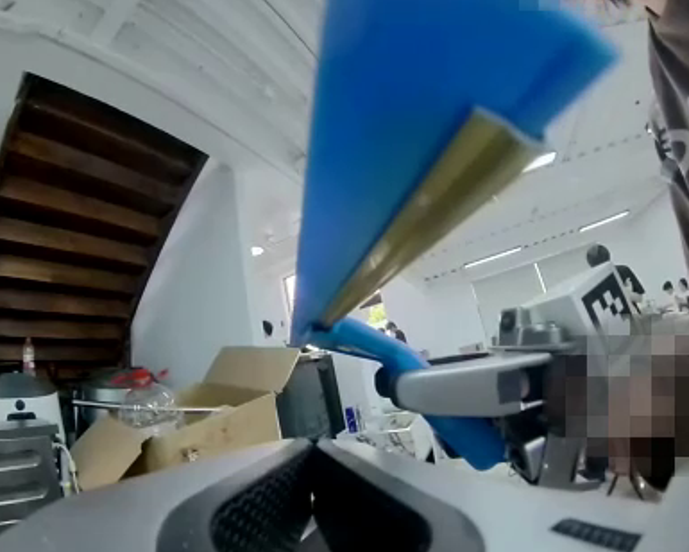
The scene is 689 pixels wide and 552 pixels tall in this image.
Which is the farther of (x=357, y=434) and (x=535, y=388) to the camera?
(x=357, y=434)

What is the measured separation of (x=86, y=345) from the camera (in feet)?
5.835

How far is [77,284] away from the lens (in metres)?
1.450

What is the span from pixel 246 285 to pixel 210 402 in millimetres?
699

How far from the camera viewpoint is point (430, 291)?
6871 millimetres

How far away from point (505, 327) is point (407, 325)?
22.639ft

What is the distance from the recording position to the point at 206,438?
0.737 metres

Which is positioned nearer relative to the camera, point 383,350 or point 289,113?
point 383,350

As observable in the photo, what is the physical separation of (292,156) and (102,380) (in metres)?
2.217

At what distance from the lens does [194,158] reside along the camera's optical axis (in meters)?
1.740

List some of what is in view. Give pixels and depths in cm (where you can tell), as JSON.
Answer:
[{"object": "squeegee", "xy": [432, 88]}, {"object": "open cardboard box", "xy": [233, 429], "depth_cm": 83.8}]

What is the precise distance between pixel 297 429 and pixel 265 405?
654 mm

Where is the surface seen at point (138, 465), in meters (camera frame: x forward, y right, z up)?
(0.606, -0.674, -0.622)

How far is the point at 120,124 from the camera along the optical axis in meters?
1.251

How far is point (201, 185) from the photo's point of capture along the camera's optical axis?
1.973m

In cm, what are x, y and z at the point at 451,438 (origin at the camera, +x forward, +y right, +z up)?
(17.1, 8.1, -11.5)

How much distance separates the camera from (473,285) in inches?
256.40

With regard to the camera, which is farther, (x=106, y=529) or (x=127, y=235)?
(x=127, y=235)
